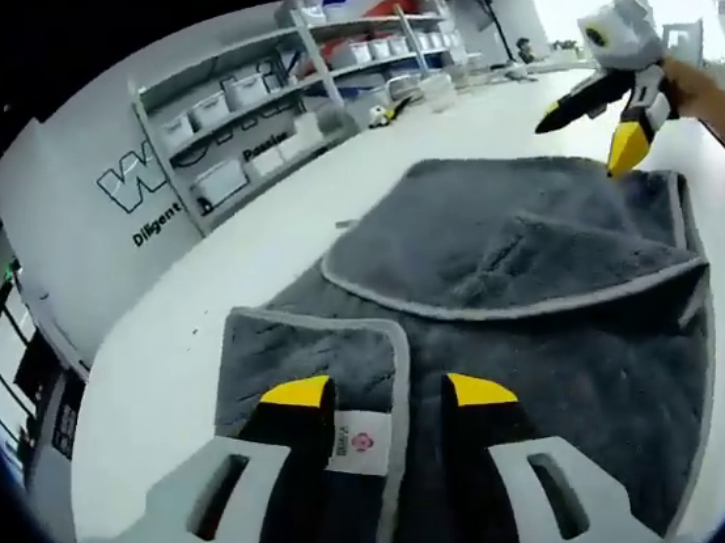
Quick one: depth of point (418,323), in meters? It's 0.166 m away.
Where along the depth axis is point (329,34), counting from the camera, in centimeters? It's 221.5 cm away.
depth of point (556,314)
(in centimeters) About 11.4 cm from the camera.
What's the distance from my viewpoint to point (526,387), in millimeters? Somewhere near 102 mm.
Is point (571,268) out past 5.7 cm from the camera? yes
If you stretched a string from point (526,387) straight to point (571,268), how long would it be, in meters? Roughly 0.066 m in a straight line.
